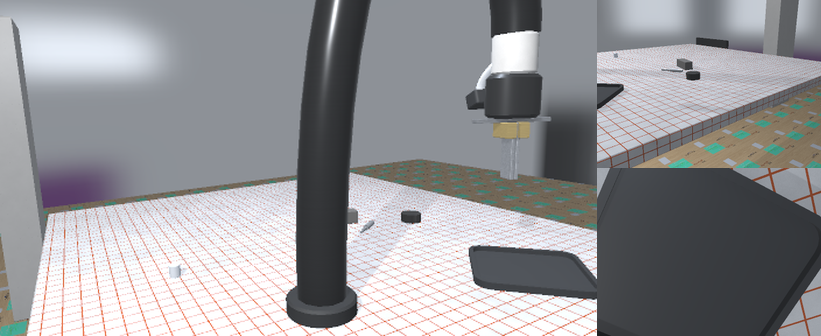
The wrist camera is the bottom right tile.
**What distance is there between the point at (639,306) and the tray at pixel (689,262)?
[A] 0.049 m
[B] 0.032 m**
[A]

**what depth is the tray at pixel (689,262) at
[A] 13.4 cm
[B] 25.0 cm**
[B]

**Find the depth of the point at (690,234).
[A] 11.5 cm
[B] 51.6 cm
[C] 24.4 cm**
[C]

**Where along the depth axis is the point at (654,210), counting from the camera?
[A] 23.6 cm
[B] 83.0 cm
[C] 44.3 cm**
[A]

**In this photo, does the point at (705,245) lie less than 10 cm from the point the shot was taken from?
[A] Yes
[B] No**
[B]

